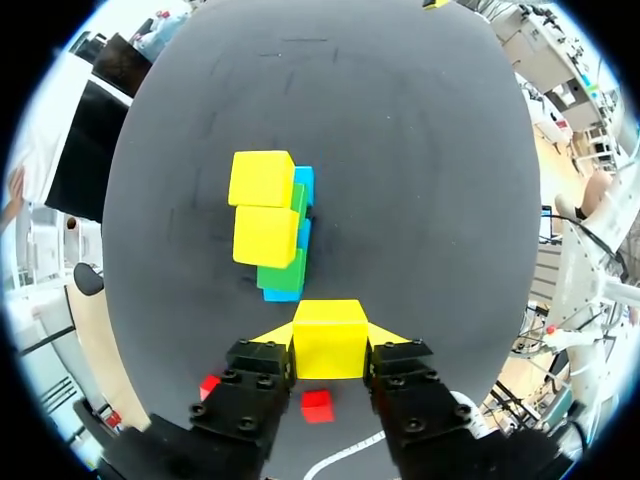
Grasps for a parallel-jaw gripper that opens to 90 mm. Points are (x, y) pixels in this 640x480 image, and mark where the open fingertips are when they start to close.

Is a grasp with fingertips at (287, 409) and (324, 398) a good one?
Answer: No

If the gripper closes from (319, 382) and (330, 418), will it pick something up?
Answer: Yes

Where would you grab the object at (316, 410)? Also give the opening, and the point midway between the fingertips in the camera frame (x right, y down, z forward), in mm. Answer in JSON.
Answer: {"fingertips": [[296, 404], [341, 400]], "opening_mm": 54, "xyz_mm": [-13, 189, 199]}

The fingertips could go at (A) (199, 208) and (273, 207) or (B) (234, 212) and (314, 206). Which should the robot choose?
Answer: B

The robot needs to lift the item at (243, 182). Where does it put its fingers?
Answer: [[232, 212], [317, 212]]

